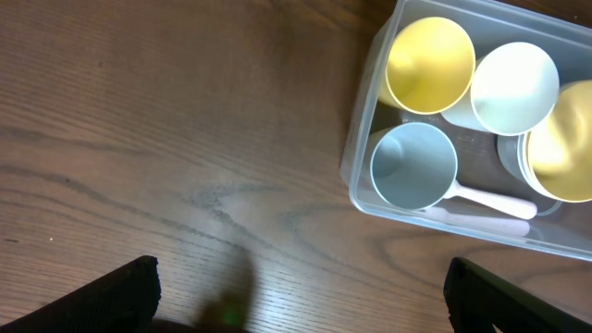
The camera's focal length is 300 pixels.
How far do you reckon the point @ 486,200 is from point 314,29?
Between the point @ 486,200 and point 314,29, the distance is 277 millimeters.
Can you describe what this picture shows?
A clear bin holding yellow, white and pale blue-grey cups and a white-handled item sits on a brown wooden surface, with dark gripper fingers at the bottom edge.
Between the white cup @ 515,88 and the container @ 363,139, how far is it?
As the crow flies, the container @ 363,139 to the white cup @ 515,88 is 150 millimeters.
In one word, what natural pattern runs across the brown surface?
Woodgrain
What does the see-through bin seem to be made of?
Clear plastic
Does the camera see the point @ 486,200 from a shorter distance than the container @ 363,139?
no
